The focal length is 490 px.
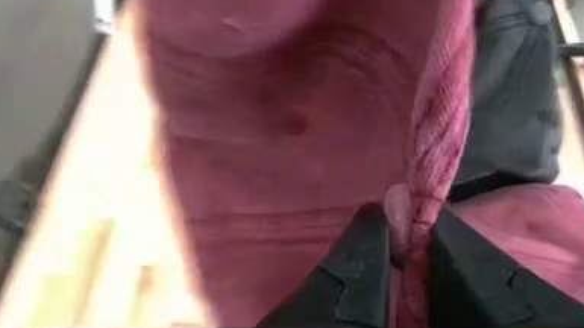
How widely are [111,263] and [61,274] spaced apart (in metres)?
0.054

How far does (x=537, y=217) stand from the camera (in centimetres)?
34.4

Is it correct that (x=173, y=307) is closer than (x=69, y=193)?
Yes

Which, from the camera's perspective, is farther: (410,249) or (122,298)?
(122,298)

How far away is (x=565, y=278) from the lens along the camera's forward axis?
32.8 centimetres

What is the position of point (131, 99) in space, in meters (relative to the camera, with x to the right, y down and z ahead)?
(-0.227, -0.094, 0.740)

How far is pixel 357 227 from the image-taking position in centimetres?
9.1

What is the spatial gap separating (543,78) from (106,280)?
51.1cm

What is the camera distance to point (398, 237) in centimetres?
9.4

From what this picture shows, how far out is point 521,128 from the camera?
34.1 cm

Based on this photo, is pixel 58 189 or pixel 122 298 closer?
pixel 122 298

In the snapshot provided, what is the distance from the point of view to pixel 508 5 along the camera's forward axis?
13.51 inches

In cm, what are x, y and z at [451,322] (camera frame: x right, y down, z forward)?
(2.5, 2.4, 7.4)

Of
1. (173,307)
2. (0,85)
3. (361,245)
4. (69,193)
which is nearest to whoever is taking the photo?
(361,245)

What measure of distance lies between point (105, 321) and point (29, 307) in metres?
0.085

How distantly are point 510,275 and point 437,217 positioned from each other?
26mm

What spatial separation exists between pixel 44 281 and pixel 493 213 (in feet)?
1.648

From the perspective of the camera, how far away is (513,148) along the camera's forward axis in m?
0.344

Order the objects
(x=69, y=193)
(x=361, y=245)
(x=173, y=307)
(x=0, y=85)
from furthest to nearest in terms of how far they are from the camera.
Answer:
(x=0, y=85) > (x=69, y=193) > (x=173, y=307) > (x=361, y=245)

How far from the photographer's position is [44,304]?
59.0 cm

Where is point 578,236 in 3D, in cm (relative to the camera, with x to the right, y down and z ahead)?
(20.7, 5.3, 33.3)

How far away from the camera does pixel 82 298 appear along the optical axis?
1.941 ft

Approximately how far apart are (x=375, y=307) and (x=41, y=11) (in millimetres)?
2361
